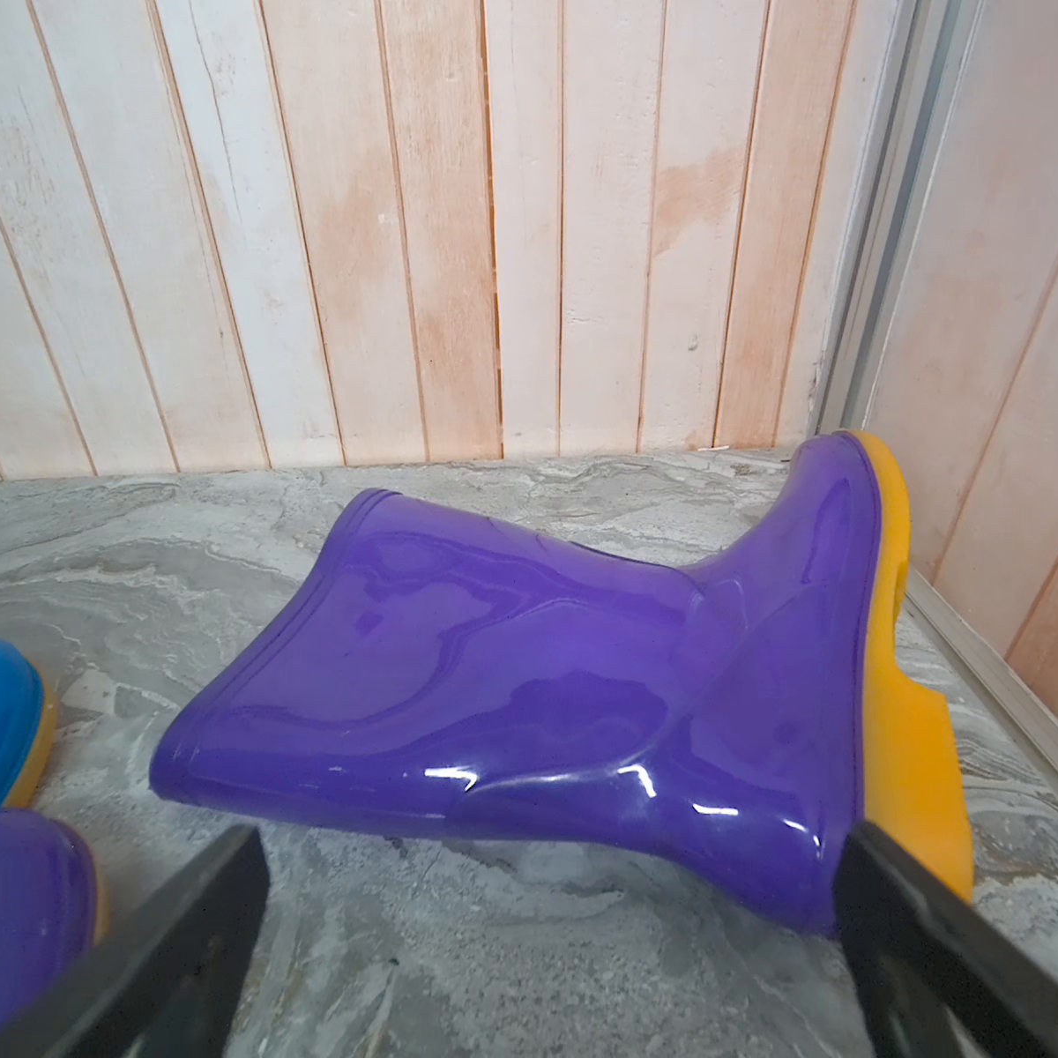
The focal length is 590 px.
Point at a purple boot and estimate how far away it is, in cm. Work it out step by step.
Location: (492, 681)
Opposite edges: (151, 765), (901, 674)
Apparent size = √((901 − 151)² + (765 − 674)²) = 756 px
Physical size ≈ 27.5 cm
Distance from the camera = focal length × physical size / apparent size = 590 × 27.5 / 756 = 21.5 cm
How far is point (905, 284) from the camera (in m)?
0.422
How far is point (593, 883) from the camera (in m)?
0.208
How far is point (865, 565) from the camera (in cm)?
23.7
